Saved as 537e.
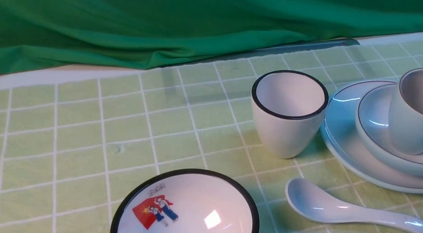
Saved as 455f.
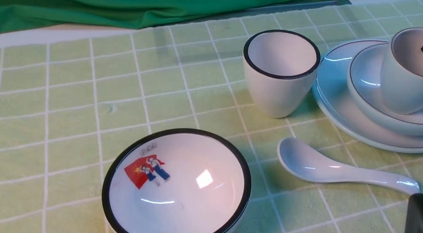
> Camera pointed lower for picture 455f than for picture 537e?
yes
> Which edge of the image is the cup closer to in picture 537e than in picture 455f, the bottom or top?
bottom
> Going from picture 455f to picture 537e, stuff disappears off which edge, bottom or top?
bottom
